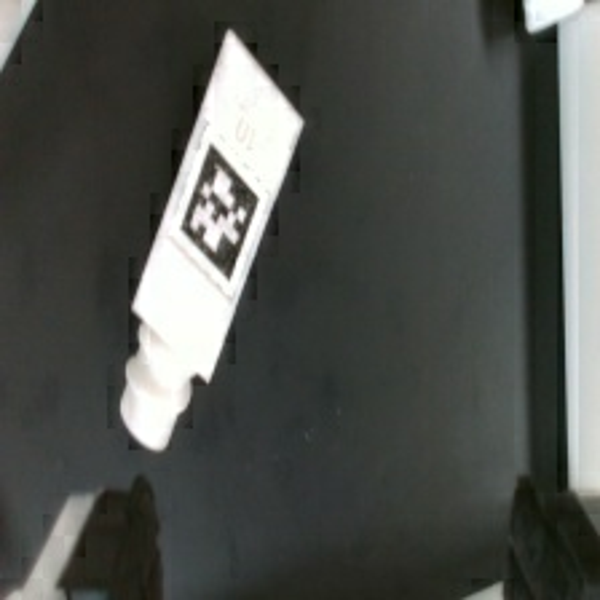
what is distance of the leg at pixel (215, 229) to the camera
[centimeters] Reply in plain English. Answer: Roughly 14.5 centimetres from the viewpoint.
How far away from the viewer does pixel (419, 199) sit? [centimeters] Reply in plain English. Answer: 18.3 centimetres from the camera.
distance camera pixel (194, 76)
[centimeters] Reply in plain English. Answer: Pixel (194, 76) sits about 16.5 centimetres away.
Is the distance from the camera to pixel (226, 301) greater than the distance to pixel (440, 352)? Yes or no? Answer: No.
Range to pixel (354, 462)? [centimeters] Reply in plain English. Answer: About 19.4 centimetres from the camera.
